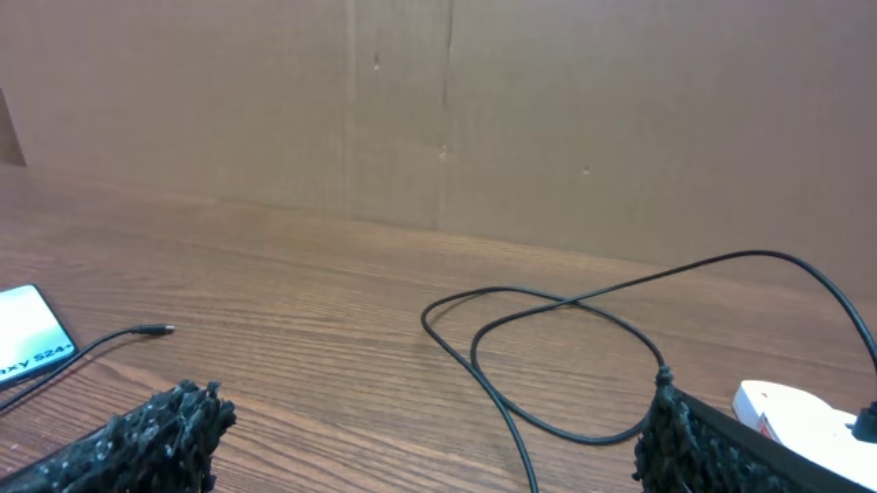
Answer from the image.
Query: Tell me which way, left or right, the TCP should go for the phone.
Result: left
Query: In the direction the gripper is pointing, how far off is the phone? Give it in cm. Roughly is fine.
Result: 22
